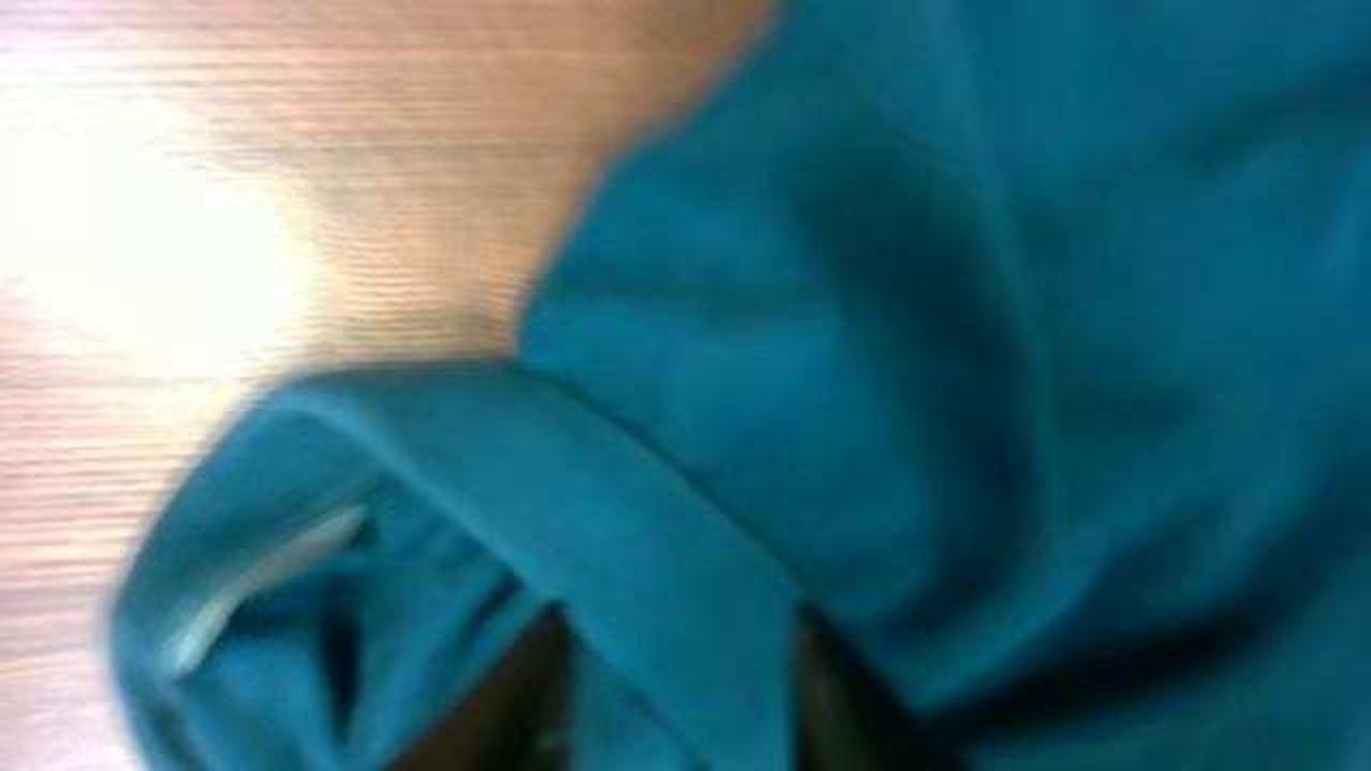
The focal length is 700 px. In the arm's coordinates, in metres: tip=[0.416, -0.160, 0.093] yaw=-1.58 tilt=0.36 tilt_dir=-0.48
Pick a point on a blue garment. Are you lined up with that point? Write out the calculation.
Blue garment: pixel (930, 388)
Spot straight below the gripper: (623, 461)
Error right in the picture: about 0.084 m
Error up in the picture: about 0.020 m
Picture right, in the arm's axes = (cos(yaw), sin(yaw)) = (cos(-1.58), sin(-1.58)) = (-0.009, -1.000)
Picture up, in the arm's axes = (-sin(yaw), cos(yaw)) = (1.000, -0.009)
Move = error right * picture right + error up * picture up = 0.084 * (-0.009, -1.000) + 0.020 * (1.000, -0.009) = (0.019, -0.084) m
New position = tip + move = (0.416, -0.160) + (0.019, -0.084) = (0.435, -0.244) m
Distance to move = sqrt(0.019^2 + (-0.084)^2) = 0.086 m
Lined up (within 0.02 m)? 0.086 >= 0.02, so no
